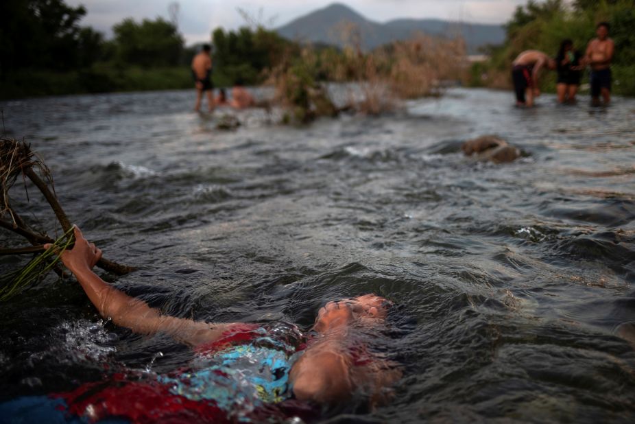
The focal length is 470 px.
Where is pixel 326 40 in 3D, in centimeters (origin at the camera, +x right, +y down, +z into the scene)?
(23, -459, 1256)

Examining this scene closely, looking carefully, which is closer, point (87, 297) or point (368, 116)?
point (87, 297)

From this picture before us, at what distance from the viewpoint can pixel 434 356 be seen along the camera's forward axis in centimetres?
223

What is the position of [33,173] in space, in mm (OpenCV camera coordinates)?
(-1717, -234, 2826)

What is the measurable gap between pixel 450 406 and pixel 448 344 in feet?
1.55

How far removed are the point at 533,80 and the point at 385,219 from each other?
10829mm

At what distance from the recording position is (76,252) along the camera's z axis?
2.81 metres

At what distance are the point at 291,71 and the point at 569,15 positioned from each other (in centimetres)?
1325

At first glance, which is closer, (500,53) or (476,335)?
(476,335)

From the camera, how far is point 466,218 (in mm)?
4258

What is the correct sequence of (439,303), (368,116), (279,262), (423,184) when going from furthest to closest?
1. (368,116)
2. (423,184)
3. (279,262)
4. (439,303)

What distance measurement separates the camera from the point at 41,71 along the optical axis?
28906mm

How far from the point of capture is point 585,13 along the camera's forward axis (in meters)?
17.1

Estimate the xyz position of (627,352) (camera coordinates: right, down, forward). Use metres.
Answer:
(1.40, 0.63, 2.11)

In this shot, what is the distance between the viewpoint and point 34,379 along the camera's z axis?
7.09 ft

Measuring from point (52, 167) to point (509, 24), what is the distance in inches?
1261

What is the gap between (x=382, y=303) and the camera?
8.89 feet

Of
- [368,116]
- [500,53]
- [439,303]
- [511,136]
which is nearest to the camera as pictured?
[439,303]

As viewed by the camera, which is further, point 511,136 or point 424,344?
point 511,136

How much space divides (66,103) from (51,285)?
2244 centimetres

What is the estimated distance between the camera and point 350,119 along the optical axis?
13.2 meters

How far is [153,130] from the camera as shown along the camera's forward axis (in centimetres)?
1254

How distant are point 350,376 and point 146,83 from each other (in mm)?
40740
